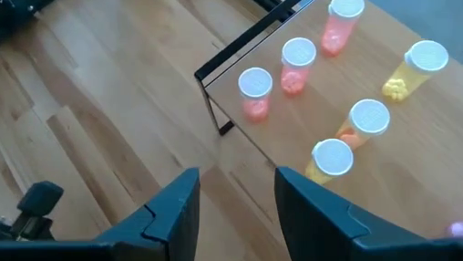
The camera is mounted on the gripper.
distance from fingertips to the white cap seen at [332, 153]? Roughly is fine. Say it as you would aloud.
one hundred twenty-three millimetres
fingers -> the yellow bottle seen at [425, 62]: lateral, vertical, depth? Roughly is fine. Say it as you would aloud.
one hundred forty-nine millimetres right / twenty-four millimetres up / one hundred twenty-nine millimetres forward
